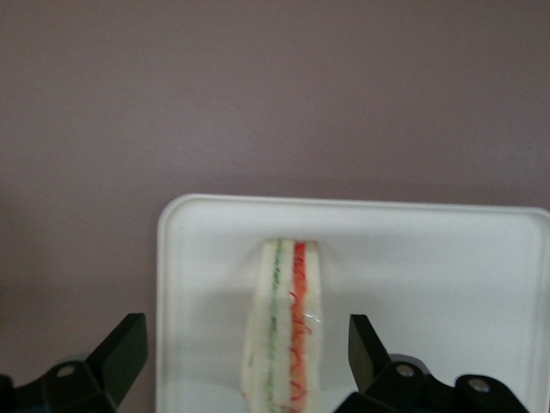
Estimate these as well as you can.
Quick one: the sandwich at column 286, row 331 nearer the lens than the cream tray at column 433, row 257?

yes

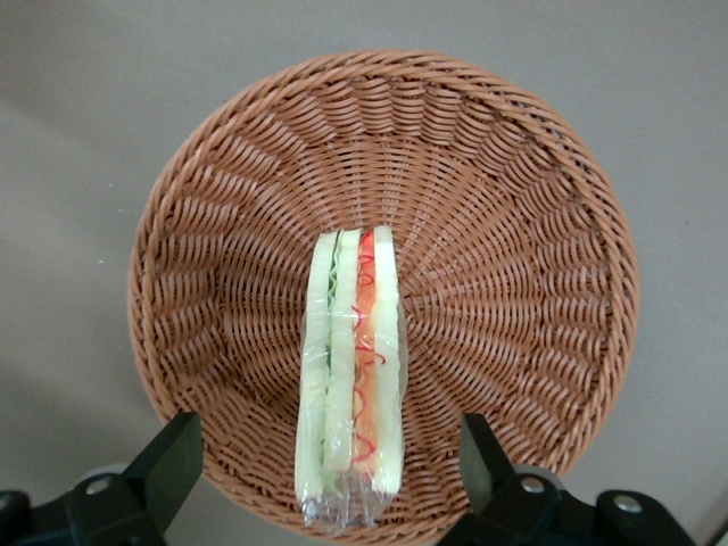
Quick one: the spot at pixel column 236, row 69 nearer the lens than the spot at pixel column 347, row 306?

no

